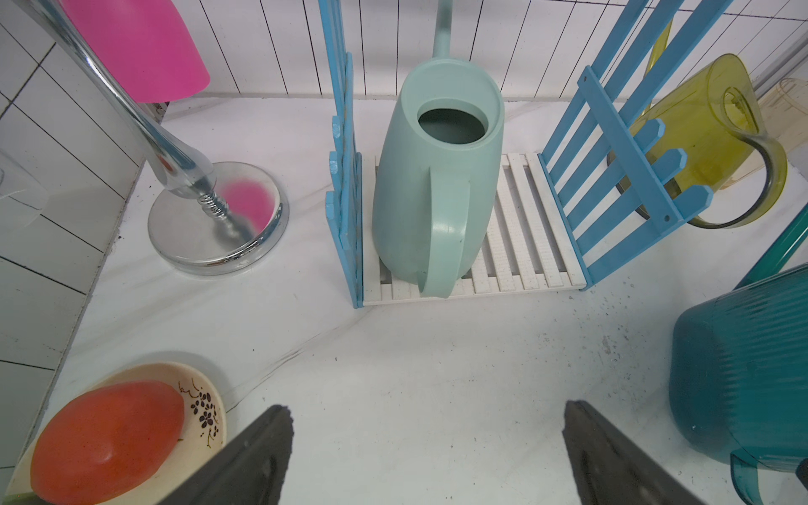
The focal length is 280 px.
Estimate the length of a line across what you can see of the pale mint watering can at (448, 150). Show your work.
Actual span ≈ 8.9 cm
Edge pixels: (387, 135), (500, 163)
Span in the image = √((500 - 387)² + (163 - 135)²) = 116 px
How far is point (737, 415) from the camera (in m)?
0.23
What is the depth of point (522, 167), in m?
0.43
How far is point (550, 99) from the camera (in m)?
0.57
